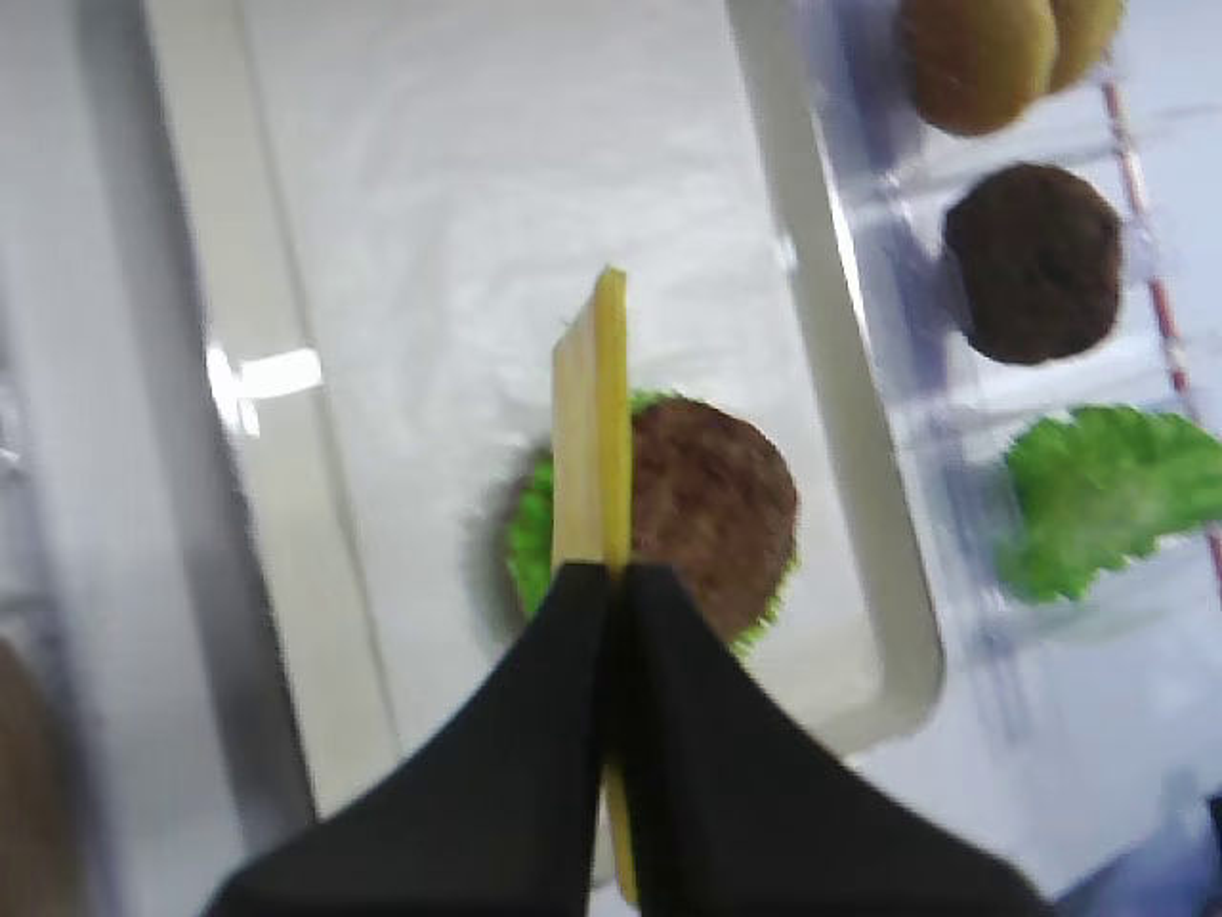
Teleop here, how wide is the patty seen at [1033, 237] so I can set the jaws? 2.7 inches
